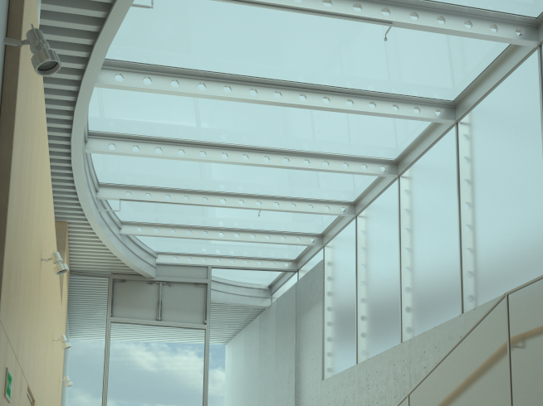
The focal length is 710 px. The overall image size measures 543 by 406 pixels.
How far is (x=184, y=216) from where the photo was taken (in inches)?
508

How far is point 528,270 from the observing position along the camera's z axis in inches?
287

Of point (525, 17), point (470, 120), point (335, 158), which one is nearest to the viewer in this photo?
point (525, 17)

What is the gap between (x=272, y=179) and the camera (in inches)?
452

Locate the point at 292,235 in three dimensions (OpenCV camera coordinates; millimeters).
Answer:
(409, 639, 13924)

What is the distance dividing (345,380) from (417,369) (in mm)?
2700

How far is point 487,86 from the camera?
878 cm

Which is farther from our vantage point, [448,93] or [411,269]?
[411,269]

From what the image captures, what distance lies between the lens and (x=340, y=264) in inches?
508

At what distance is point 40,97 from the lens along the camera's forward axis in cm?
517

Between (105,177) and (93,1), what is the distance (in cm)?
481

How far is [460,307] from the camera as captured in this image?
847 cm

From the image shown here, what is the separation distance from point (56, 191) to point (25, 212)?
6.31m

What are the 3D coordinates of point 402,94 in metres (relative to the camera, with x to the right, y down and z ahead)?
(1.60, -1.28, 9.19)

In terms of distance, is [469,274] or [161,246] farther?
[161,246]

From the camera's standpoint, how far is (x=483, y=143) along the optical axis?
8.68 metres

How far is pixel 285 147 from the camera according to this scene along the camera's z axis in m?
10.5

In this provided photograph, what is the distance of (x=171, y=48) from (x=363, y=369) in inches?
224

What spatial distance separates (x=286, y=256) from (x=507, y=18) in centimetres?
830

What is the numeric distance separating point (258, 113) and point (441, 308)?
11.2ft

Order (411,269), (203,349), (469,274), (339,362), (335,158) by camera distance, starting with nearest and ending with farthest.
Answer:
(469,274), (411,269), (335,158), (339,362), (203,349)

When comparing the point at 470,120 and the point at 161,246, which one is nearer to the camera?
the point at 470,120

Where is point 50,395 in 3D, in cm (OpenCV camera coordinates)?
(-275, 235, 853)
